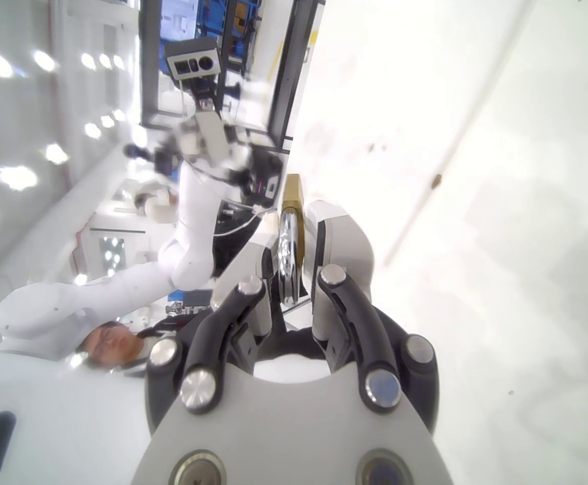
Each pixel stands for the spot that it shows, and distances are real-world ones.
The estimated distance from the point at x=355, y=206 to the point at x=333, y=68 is 257 mm.
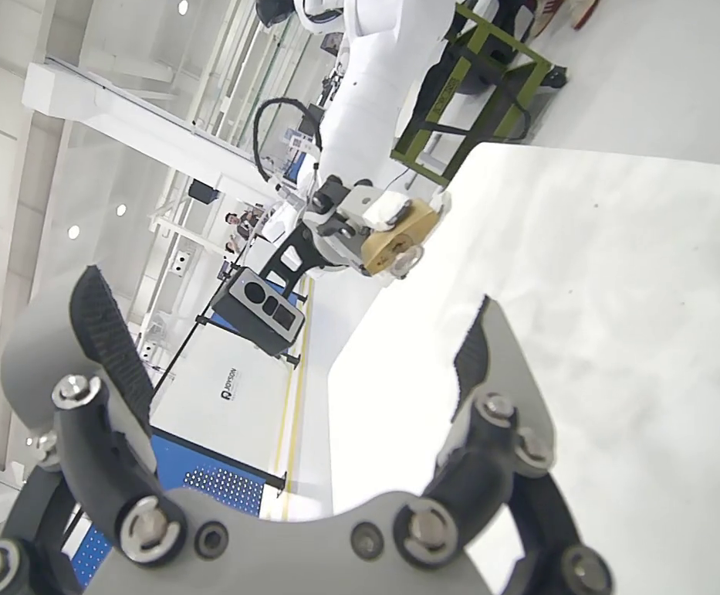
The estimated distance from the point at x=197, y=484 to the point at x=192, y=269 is 2987 mm.
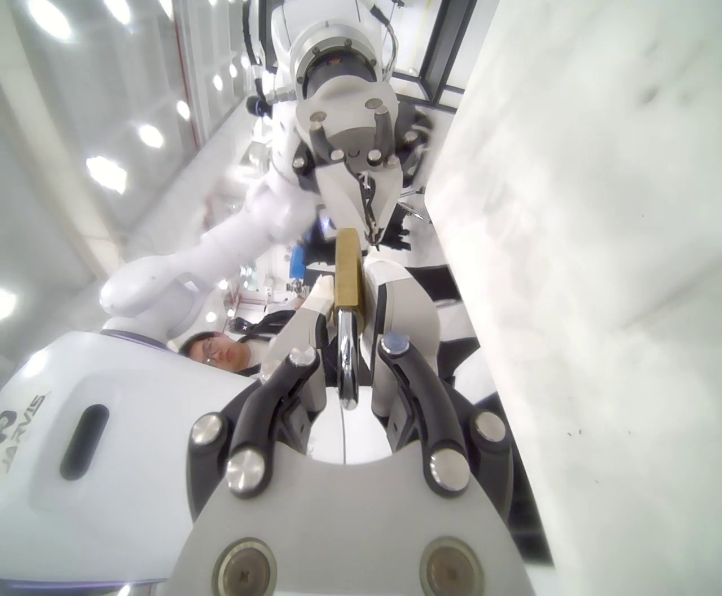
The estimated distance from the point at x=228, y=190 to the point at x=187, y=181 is 674 mm.
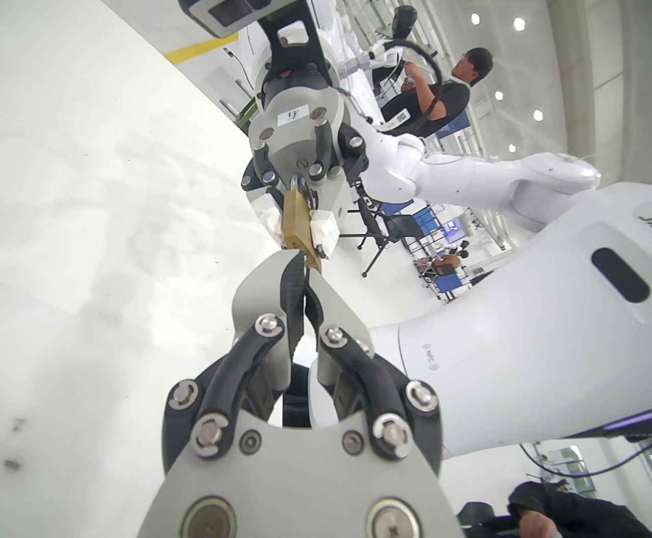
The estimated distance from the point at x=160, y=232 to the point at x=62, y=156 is 124 mm.
